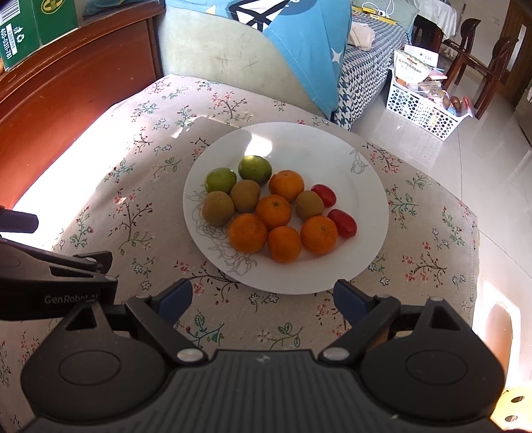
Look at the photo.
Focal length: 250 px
**If this photo were cropped to just its left half, would most of the basket at (420, 110) survive the crop?
Options: yes | no**
no

**If a lidar swept both from the same distance, which of the round orange citrus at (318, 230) or the white plate at (318, 155) would it hit with more beams?
Options: the white plate | the round orange citrus**
the white plate

